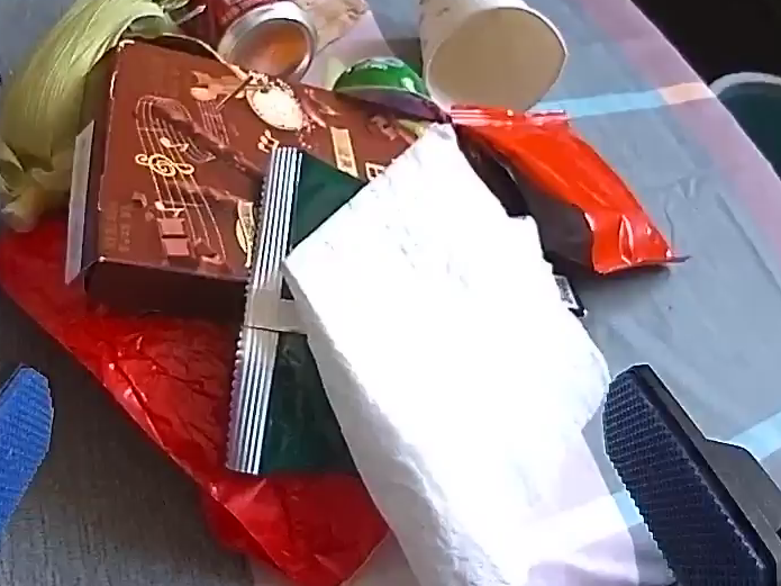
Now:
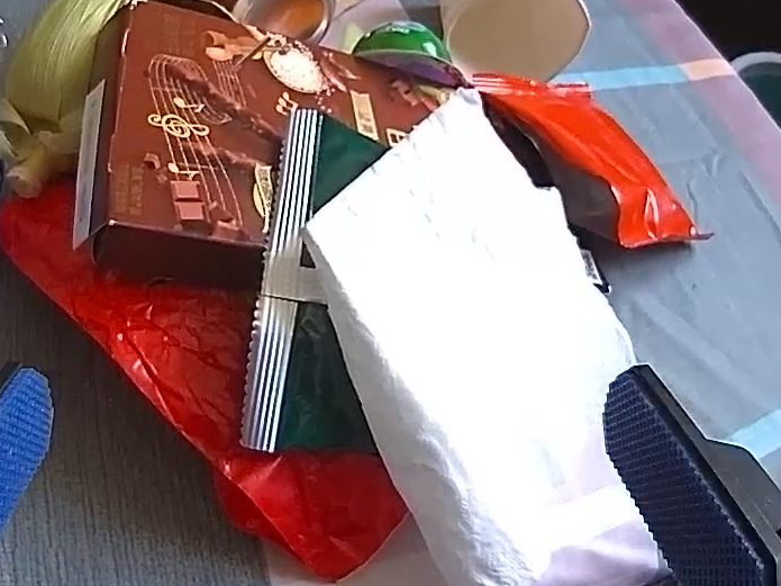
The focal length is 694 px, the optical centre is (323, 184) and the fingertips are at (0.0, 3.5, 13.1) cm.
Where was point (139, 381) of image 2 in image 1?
[130, 408]
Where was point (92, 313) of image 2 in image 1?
[84, 343]
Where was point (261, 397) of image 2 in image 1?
[245, 422]
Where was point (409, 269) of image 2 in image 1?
[385, 300]
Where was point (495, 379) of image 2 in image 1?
[469, 403]
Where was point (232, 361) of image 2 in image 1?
[217, 388]
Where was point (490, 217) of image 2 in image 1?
[465, 248]
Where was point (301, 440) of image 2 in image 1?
[284, 462]
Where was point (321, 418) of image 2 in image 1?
[303, 442]
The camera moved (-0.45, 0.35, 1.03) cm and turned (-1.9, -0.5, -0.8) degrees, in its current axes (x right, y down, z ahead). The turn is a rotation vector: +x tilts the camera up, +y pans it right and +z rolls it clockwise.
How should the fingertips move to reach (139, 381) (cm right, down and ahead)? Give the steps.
Same point in image 1: (130, 408)
Lens distortion: too large to triangulate
Depth ≈ 18.7 cm
Right of the camera ≈ -5.2 cm
Down from the camera ≈ 5.6 cm
From the fingertips = (right, down, depth) − fingertips = (-5.2, 5.6, 18.7) − (0.0, 3.5, 13.1) = (-5.2, 2.1, 5.6) cm
Between the fingers? no
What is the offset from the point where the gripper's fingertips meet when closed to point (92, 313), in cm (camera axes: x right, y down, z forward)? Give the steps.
Same point in image 1: (84, 343)
Lens distortion: too large to triangulate
Depth ≈ 19.6 cm
Right of the camera ≈ -6.9 cm
Down from the camera ≈ 3.8 cm
From the fingertips = (right, down, depth) − fingertips = (-6.9, 3.8, 19.6) − (0.0, 3.5, 13.1) = (-6.9, 0.3, 6.5) cm
Between the fingers? no
